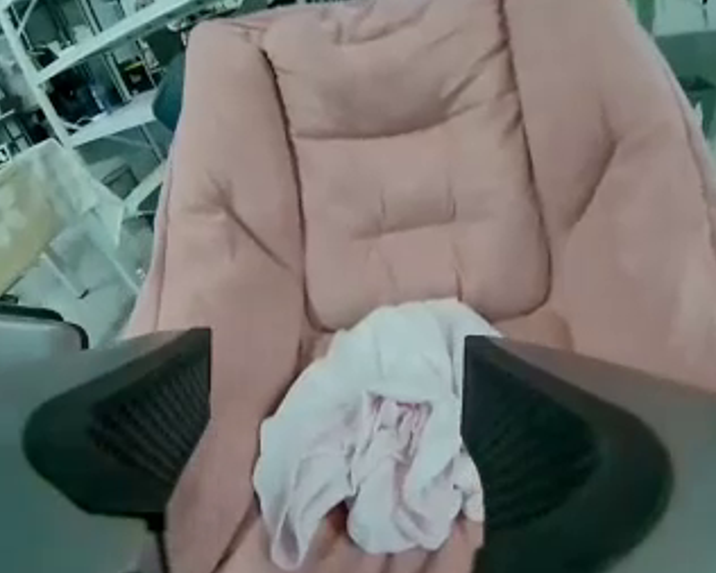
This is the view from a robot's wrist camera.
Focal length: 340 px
Please report the distance between the lens and the point at column 284, row 438. Answer: 36.4 cm.
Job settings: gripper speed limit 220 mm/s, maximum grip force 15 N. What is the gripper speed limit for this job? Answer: 220 mm/s
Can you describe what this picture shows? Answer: A two-fingered gripper reaches toward a crumpled pale fabric item on a padded seat, with shelves in the background.
Find the depth of the point at column 282, row 293. Answer: 46.1 cm.
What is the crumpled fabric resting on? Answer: It is resting on the seat of the pink padded chair.
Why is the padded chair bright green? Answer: It isn't green; it's pink.
how far is it the point at column 284, row 438 to the chair seen at column 436, row 127 Answer: 42.6 cm.
So how far away from us is the chair seen at column 436, row 127 in this picture? Answer: 43.5 cm.
